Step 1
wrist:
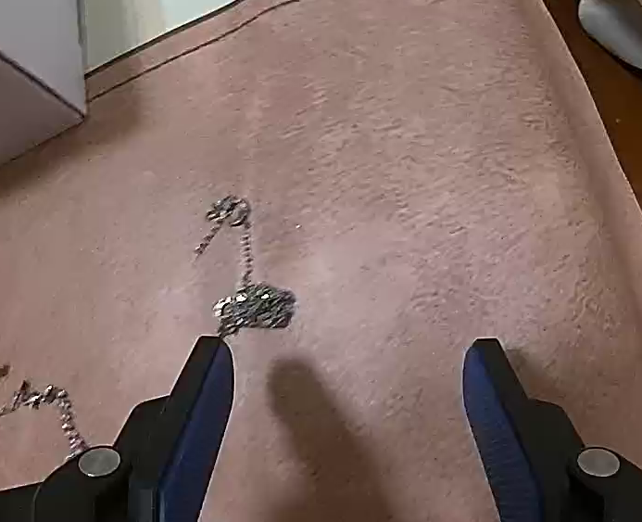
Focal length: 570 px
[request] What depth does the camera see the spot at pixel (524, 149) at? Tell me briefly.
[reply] The depth is 0.142 meters.
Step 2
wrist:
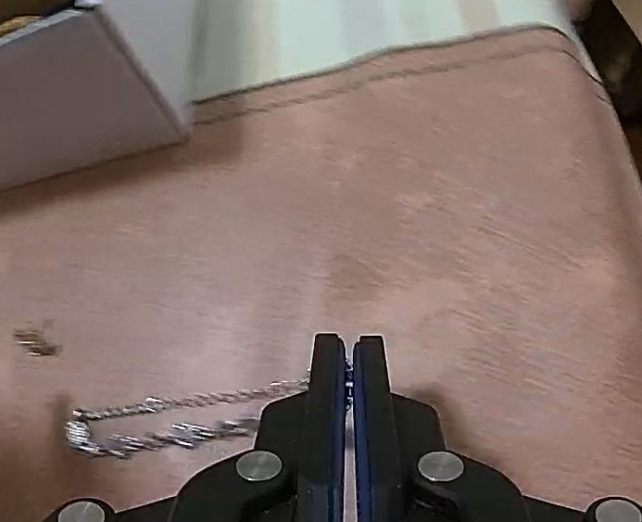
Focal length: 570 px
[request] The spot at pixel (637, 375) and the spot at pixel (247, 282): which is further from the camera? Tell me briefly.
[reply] My answer is the spot at pixel (247, 282).
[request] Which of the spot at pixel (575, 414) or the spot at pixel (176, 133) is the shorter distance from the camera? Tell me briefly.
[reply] That's the spot at pixel (575, 414).
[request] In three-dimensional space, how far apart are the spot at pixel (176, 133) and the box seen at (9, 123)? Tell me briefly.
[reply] ~0.064 meters
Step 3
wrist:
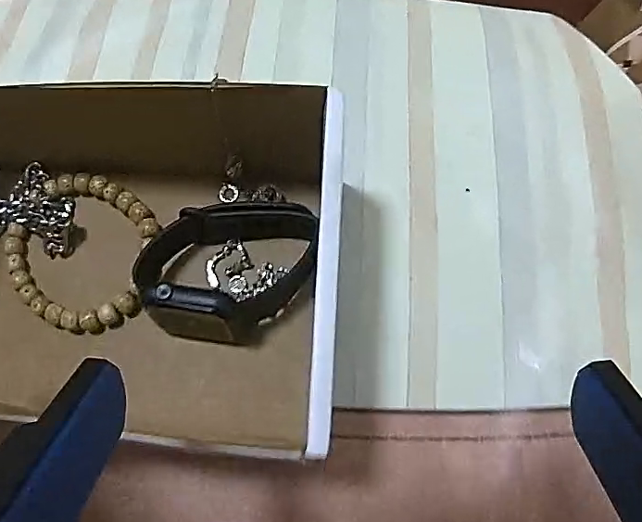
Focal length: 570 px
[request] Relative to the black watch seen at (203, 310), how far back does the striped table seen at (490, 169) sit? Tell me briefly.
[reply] Depth difference is 0.045 meters.
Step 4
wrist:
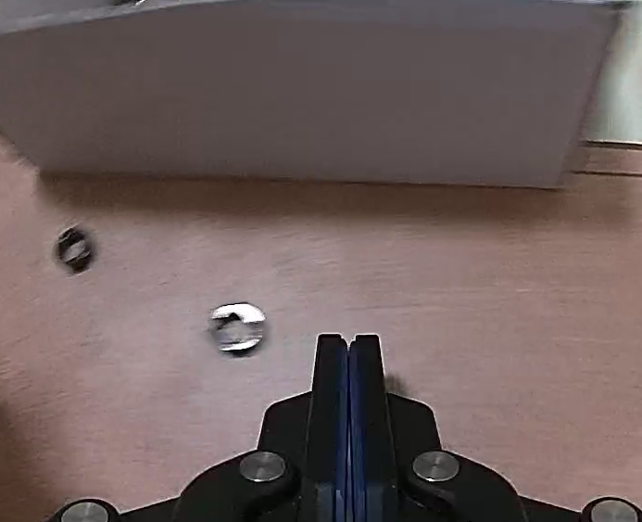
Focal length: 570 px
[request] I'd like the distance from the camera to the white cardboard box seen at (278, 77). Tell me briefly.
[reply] Around 0.127 meters.
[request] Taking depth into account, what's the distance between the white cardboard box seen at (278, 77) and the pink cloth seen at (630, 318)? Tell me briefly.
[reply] roughly 0.109 meters
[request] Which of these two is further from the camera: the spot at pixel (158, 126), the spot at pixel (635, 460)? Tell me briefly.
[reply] Probably the spot at pixel (158, 126).
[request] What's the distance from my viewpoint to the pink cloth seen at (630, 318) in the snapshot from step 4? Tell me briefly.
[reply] Roughly 0.135 meters.
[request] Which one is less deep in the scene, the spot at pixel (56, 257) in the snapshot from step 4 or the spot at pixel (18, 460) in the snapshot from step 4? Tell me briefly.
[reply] That would be the spot at pixel (18, 460) in the snapshot from step 4.
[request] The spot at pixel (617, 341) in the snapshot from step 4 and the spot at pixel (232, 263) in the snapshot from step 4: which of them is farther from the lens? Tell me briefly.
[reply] Probably the spot at pixel (232, 263) in the snapshot from step 4.
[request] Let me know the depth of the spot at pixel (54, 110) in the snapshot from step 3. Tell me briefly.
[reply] 0.205 meters or so.
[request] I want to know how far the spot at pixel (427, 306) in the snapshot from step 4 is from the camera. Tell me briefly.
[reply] Estimated at 0.146 meters.
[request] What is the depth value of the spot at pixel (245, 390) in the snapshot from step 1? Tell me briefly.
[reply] The camera is 0.149 meters from the spot at pixel (245, 390) in the snapshot from step 1.
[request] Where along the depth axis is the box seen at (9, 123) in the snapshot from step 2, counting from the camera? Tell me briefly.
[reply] That's 0.182 meters.
